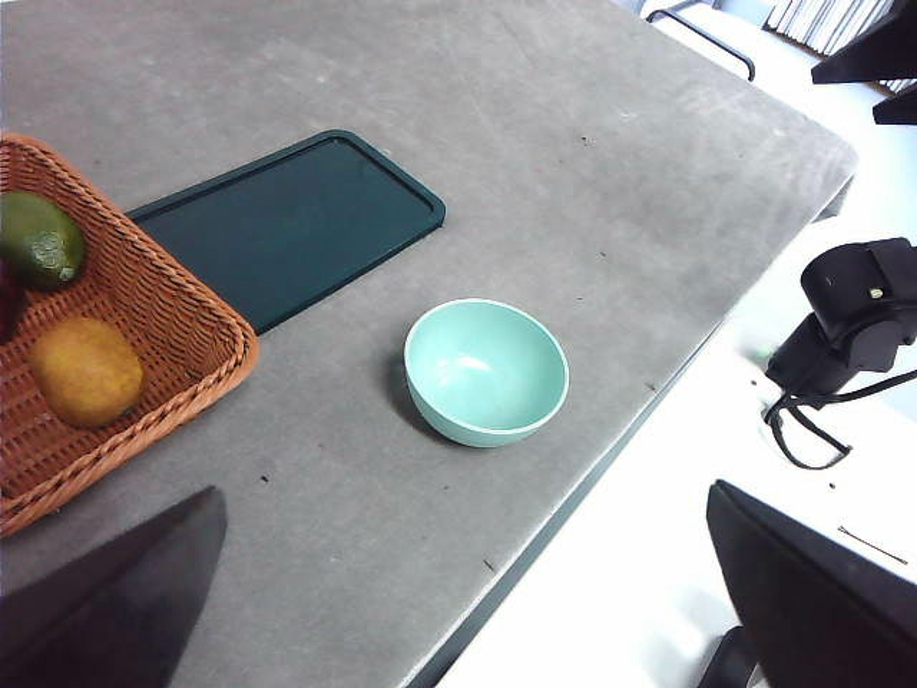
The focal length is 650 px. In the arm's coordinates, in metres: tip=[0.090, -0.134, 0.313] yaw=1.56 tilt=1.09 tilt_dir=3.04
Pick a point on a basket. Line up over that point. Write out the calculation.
Basket: pixel (217, 360)
Where the gripper would land: below the picture
Error right in the picture ≈ -0.129 m
Error up in the picture ≈ 0.221 m
Picture right, in the arm's axes = (cos(yaw), sin(yaw)) = (cos(1.56), sin(1.56)) = (0.011, 1.000)
Picture up, in the arm's axes = (-sin(yaw), cos(yaw)) = (-1.000, 0.011)
Move = error right × picture right + error up × picture up = -0.129 × (0.011, 1.000) + 0.221 × (-1.000, 0.011) = (-0.222, -0.127) m
Goal = tip + move = (0.090, -0.134) + (-0.222, -0.127) = (-0.132, -0.261) m
Length of the move = √((-0.222)² + (-0.127)²) = 0.256 m
Lined up before moving (within 0.02 m)? 0.256 ≥ 0.02, so no
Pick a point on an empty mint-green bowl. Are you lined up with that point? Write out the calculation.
Empty mint-green bowl: pixel (486, 370)
Where the gripper would land: below the picture
Error right in the picture ≈ 0.061 m
Error up in the picture ≈ 0.271 m
Picture right, in the arm's axes = (cos(yaw), sin(yaw)) = (cos(1.56), sin(1.56)) = (0.011, 1.000)
Picture up, in the arm's axes = (-sin(yaw), cos(yaw)) = (-1.000, 0.011)
Move = error right × picture right + error up × picture up = 0.061 × (0.011, 1.000) + 0.271 × (-1.000, 0.011) = (-0.270, 0.064) m
Goal = tip + move = (0.090, -0.134) + (-0.270, 0.064) = (-0.180, -0.070) m
Length of the move = √((-0.270)² + 0.064²) = 0.277 m
Lined up (within 0.02 m)? 0.277 ≥ 0.02, so no
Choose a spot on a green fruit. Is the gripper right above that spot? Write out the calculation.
Green fruit: pixel (39, 238)
Where the gripper would land: below the picture
Error right in the picture ≈ -0.258 m
Error up in the picture ≈ 0.287 m
Picture right, in the arm's axes = (cos(yaw), sin(yaw)) = (cos(1.56), sin(1.56)) = (0.011, 1.000)
Picture up, in the arm's axes = (-sin(yaw), cos(yaw)) = (-1.000, 0.011)
Move = error right × picture right + error up × picture up = -0.258 × (0.011, 1.000) + 0.287 × (-1.000, 0.011) = (-0.290, -0.255) m
Goal = tip + move = (0.090, -0.134) + (-0.290, -0.255) = (-0.200, -0.389) m
Length of the move = √((-0.290)² + (-0.255)²) = 0.386 m
Lined up (within 0.02 m)? 0.386 ≥ 0.02, so no
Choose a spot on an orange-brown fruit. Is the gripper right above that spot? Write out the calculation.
Orange-brown fruit: pixel (86, 370)
Where the gripper would land: below the picture
Error right in the picture ≈ -0.196 m
Error up in the picture ≈ 0.191 m
Picture right, in the arm's axes = (cos(yaw), sin(yaw)) = (cos(1.56), sin(1.56)) = (0.011, 1.000)
Picture up, in the arm's axes = (-sin(yaw), cos(yaw)) = (-1.000, 0.011)
Move = error right × picture right + error up × picture up = -0.196 × (0.011, 1.000) + 0.191 × (-1.000, 0.011) = (-0.193, -0.194) m
Goal = tip + move = (0.090, -0.134) + (-0.193, -0.194) = (-0.103, -0.328) m
Length of the move = √((-0.193)² + (-0.194)²) = 0.274 m
Lined up (within 0.02 m)? 0.274 ≥ 0.02, so no
